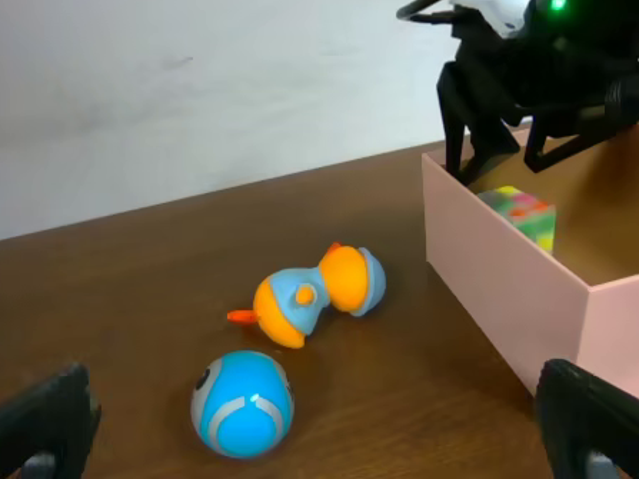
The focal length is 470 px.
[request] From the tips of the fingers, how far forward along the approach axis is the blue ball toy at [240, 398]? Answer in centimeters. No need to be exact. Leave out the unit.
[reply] 11
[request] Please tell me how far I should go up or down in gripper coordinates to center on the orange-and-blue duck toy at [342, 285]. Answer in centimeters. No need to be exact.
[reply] down: 12
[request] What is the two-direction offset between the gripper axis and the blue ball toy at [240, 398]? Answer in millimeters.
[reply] left: 42 and down: 122
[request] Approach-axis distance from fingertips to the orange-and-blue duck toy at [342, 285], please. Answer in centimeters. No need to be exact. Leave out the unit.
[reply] 22
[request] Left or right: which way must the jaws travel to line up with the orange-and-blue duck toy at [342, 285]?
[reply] right
